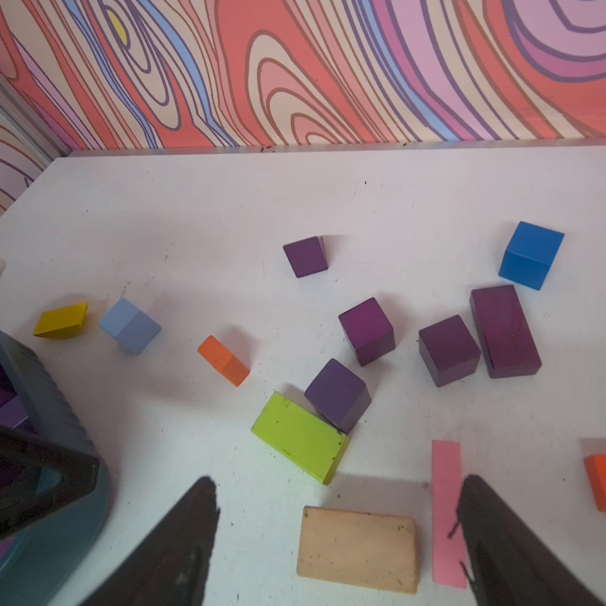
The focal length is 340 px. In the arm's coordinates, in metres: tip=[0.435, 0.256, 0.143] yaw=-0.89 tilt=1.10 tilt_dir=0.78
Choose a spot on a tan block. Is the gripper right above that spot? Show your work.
Tan block: at (359, 549)
Where the gripper would land: (377, 529)
Gap right in the image ≈ -0.010 m
Gap up in the image ≈ -0.007 m
Image right, in the arm's axes = (cos(yaw), sin(yaw)) = (cos(-0.89), sin(-0.89)) = (0.629, -0.777)
Image up, in the arm's axes = (-sin(yaw), cos(yaw)) = (0.777, 0.629)
Move = gap right * image right + gap up * image up = -0.010 * (0.629, -0.777) + (-0.007) * (0.777, 0.629) = (-0.012, 0.003) m
Goal = tip + move = (0.435, 0.256) + (-0.012, 0.003) = (0.423, 0.259) m
Length of the move = sqrt((-0.012)^2 + 0.003^2) = 0.012 m
Lined up (within 0.02 m)? 0.012 < 0.02, so yes
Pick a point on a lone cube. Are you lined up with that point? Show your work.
Lone cube: at (304, 255)
Where the gripper would land: (377, 529)
Gap right in the image ≈ -0.050 m
Gap up in the image ≈ 0.189 m
Image right, in the arm's axes = (cos(yaw), sin(yaw)) = (cos(-0.89), sin(-0.89)) = (0.629, -0.777)
Image up, in the arm's axes = (-sin(yaw), cos(yaw)) = (0.777, 0.629)
Move = gap right * image right + gap up * image up = -0.050 * (0.629, -0.777) + 0.189 * (0.777, 0.629) = (0.115, 0.158) m
Goal = tip + move = (0.435, 0.256) + (0.115, 0.158) = (0.550, 0.414) m
Length of the move = sqrt(0.115^2 + 0.158^2) = 0.195 m
Lined up (within 0.02 m)? 0.195 >= 0.02, so no
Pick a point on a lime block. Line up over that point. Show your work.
Lime block: at (300, 436)
Where the gripper would land: (377, 529)
Gap right in the image ≈ -0.049 m
Gap up in the image ≈ 0.050 m
Image right, in the arm's axes = (cos(yaw), sin(yaw)) = (cos(-0.89), sin(-0.89)) = (0.629, -0.777)
Image up, in the arm's axes = (-sin(yaw), cos(yaw)) = (0.777, 0.629)
Move = gap right * image right + gap up * image up = -0.049 * (0.629, -0.777) + 0.050 * (0.777, 0.629) = (0.008, 0.070) m
Goal = tip + move = (0.435, 0.256) + (0.008, 0.070) = (0.443, 0.326) m
Length of the move = sqrt(0.008^2 + 0.070^2) = 0.070 m
Already lined up (within 0.02 m)? 0.070 >= 0.02, so no
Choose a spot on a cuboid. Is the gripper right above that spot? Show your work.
Cuboid: at (504, 331)
Where the gripper would land: (377, 529)
Gap right in the image ≈ 0.092 m
Gap up in the image ≈ 0.107 m
Image right, in the arm's axes = (cos(yaw), sin(yaw)) = (cos(-0.89), sin(-0.89)) = (0.629, -0.777)
Image up, in the arm's axes = (-sin(yaw), cos(yaw)) = (0.777, 0.629)
Move = gap right * image right + gap up * image up = 0.092 * (0.629, -0.777) + 0.107 * (0.777, 0.629) = (0.141, -0.004) m
Goal = tip + move = (0.435, 0.256) + (0.141, -0.004) = (0.576, 0.252) m
Length of the move = sqrt(0.141^2 + (-0.004)^2) = 0.141 m
Lined up (within 0.02 m)? 0.141 >= 0.02, so no
